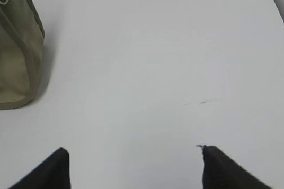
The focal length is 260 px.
How much do the fingers need to go left or right to get in line with the bag at 0,60? Report lengths in centimetres.
Answer: Left by 17.7 cm
Along the approach vector, what's the offset from the TCP to the bag at 0,60? Report lengths in centimetres.
Answer: ~25.4 cm
